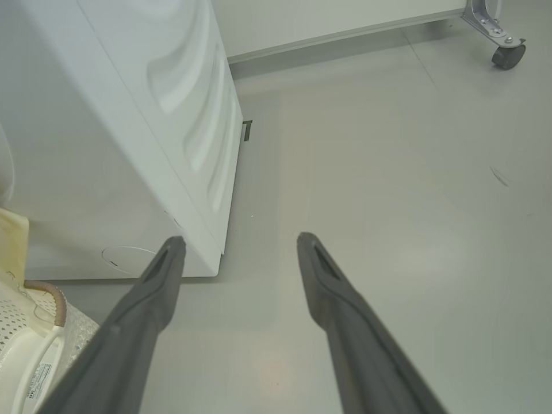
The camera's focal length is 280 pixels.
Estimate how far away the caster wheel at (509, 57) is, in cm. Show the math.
Physical span ≈ 6.4 cm
Endpoints: (491, 59), (522, 56)
Apparent span = √((522 − 491)² + (59 − 56)²) = 31 px
Distance from the camera = focal length × physical span ÷ apparent span = 280 × 6.4 ÷ 31 = 57.8 cm
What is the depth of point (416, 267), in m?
0.41
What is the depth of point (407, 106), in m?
0.63
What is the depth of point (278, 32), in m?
0.76
